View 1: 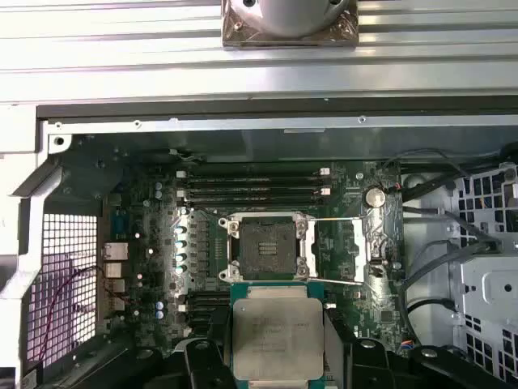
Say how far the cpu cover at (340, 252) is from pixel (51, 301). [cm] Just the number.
25.9
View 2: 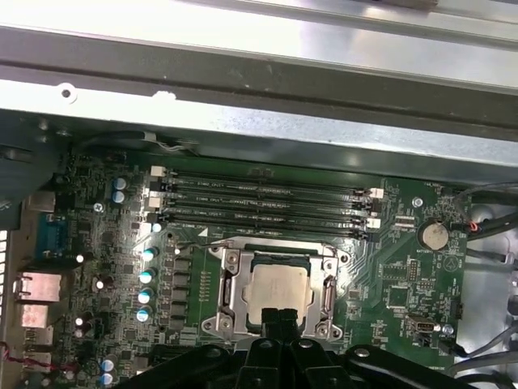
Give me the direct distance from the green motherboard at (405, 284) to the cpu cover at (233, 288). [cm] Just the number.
12.9
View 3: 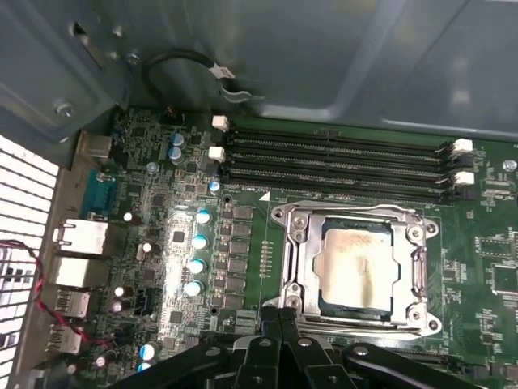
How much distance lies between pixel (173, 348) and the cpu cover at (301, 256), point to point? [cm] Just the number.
8.9
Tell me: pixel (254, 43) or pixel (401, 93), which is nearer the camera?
pixel (254, 43)
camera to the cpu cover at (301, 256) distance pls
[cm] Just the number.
18.6
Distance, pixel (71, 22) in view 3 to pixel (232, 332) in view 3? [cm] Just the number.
16.5
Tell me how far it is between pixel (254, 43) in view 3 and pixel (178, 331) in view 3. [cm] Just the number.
15.8
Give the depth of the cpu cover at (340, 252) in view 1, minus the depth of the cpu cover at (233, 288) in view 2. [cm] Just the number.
11.4
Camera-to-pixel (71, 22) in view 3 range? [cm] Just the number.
12.0
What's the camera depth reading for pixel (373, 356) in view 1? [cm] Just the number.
10.3
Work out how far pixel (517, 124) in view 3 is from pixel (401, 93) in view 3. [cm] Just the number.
8.2
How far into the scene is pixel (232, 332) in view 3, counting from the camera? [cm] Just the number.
18.2
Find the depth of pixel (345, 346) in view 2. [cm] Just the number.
23.6
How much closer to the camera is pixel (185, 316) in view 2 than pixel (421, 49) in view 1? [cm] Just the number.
14.3
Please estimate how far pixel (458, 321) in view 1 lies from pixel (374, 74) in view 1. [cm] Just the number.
28.6
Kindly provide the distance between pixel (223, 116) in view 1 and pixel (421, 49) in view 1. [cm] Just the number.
29.8
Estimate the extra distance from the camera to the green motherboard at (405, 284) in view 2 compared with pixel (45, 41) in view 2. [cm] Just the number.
16.6
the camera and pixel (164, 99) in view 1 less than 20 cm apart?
No
